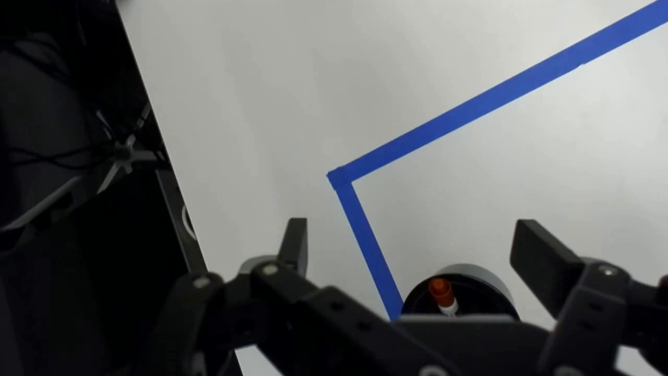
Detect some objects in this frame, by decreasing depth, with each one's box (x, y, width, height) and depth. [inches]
blue tape: [335, 183, 68, 137], 18.1 in
blue tape: [343, 0, 325, 181], 14.3 in
orange capped marker: [428, 278, 30, 39], 12.8 in

